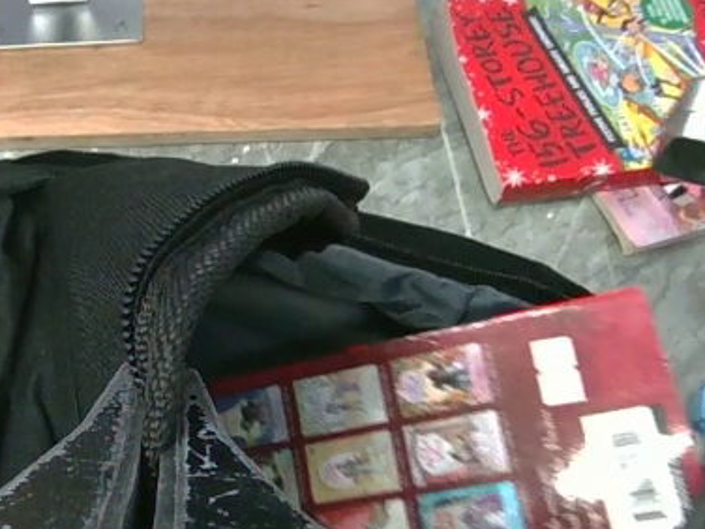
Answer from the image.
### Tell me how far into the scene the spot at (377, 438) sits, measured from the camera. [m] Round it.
Approx. 0.27 m.

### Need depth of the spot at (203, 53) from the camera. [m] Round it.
Approx. 0.48 m.

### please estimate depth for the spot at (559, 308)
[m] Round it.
Approx. 0.28 m.

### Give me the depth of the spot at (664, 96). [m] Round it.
Approx. 0.50 m.

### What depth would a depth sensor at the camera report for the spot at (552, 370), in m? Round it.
Approx. 0.28 m.

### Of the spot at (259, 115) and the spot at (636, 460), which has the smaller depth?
The spot at (636, 460).

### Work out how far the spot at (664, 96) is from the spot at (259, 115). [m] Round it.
Approx. 0.23 m.

